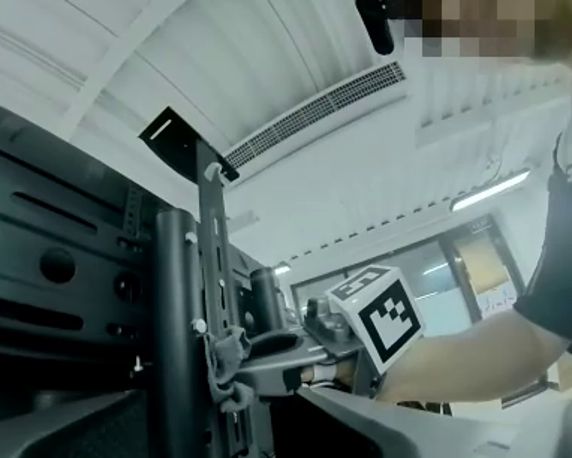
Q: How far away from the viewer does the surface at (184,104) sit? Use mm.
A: 1378
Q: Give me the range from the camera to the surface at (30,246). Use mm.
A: 102
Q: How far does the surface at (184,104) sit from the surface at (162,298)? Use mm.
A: 1610
